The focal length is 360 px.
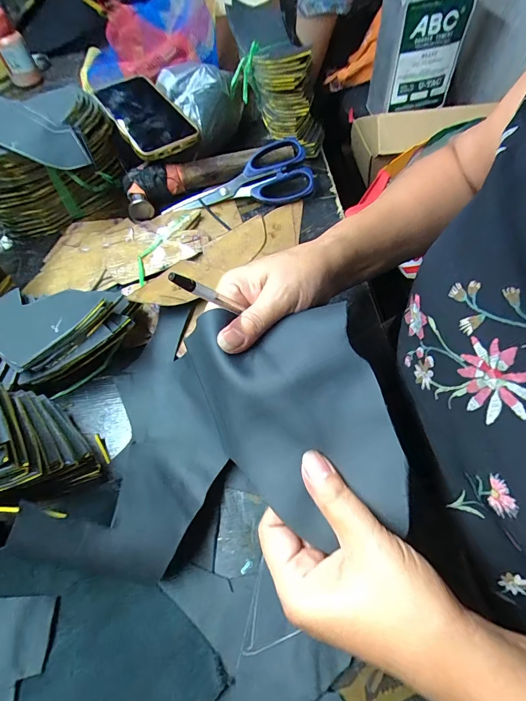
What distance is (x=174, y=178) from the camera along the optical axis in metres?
0.444

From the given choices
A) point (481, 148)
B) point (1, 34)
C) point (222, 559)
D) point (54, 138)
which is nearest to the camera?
point (222, 559)

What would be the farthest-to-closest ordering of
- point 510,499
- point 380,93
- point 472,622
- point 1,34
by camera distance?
point 380,93 → point 1,34 → point 510,499 → point 472,622

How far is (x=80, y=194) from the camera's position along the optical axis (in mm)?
451

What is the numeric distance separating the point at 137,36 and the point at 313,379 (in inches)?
28.02

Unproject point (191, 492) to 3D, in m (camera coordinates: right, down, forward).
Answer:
(-0.053, 0.106, 0.268)

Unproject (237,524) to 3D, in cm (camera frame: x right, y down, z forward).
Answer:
(-2.0, 13.3, 27.4)

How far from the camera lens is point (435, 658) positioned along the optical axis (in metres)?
0.160

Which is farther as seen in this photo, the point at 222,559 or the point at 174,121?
the point at 174,121

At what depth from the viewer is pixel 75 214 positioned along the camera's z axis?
0.462 m

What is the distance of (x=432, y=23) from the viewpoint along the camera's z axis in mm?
698

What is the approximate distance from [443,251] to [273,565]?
0.228 m

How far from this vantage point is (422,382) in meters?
0.256

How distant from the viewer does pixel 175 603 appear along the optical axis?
24.6 centimetres

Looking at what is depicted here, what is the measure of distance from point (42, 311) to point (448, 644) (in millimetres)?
368

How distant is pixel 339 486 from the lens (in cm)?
20.6

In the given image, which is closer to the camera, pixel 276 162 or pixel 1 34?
pixel 276 162

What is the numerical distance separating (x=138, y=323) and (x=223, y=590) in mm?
241

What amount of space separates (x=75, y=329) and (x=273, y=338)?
0.175 metres

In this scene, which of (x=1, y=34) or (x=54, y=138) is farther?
(x=1, y=34)

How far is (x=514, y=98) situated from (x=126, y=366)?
0.400m

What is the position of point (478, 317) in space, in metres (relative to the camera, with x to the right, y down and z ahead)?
(0.123, -0.019, 0.205)

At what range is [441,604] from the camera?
0.553 feet
